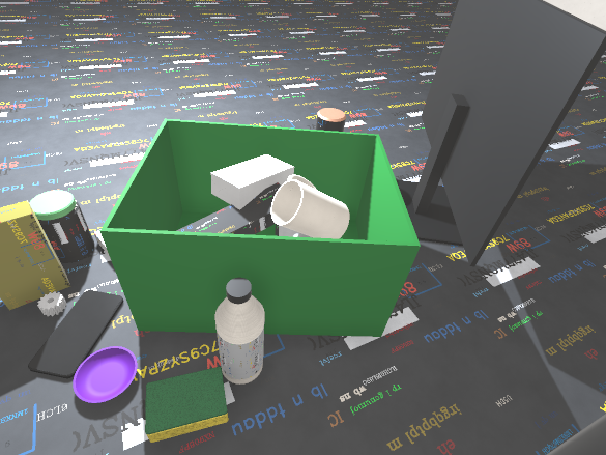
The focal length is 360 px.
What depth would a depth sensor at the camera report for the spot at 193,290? 52.2 cm
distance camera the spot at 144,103 118.1 cm
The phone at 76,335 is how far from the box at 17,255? 14.8 cm
